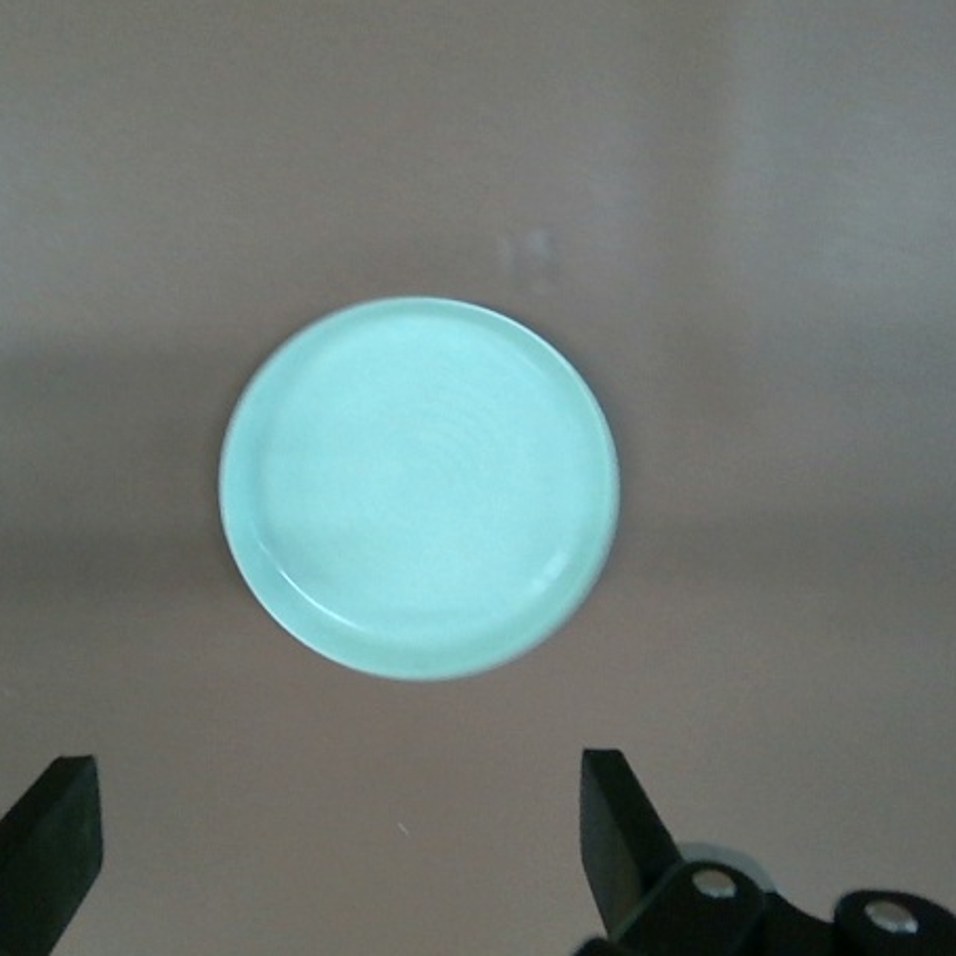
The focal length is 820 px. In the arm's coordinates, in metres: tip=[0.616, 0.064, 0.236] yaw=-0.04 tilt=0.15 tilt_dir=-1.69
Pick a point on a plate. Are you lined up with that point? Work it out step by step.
Plate: at (419, 461)
Going straight down, the gripper lands at: (379, 475)
Gap right in the image ≈ 0.019 m
Gap up in the image ≈ 0.007 m
Image right, in the arm's axes = (cos(yaw), sin(yaw)) = (cos(-0.04), sin(-0.04)) = (0.999, -0.040)
Image up, in the arm's axes = (-sin(yaw), cos(yaw)) = (0.040, 0.999)
Move = gap right · image right + gap up · image up = 0.019 · (0.999, -0.040) + 0.007 · (0.040, 0.999) = (0.019, 0.006) m
New position = tip + move = (0.616, 0.064) + (0.019, 0.006) = (0.635, 0.070) m
Length of the move = √(0.019² + 0.006²) = 0.01992 m
Lined up (within 0.02 m)? 0.01992 < 0.02, so yes
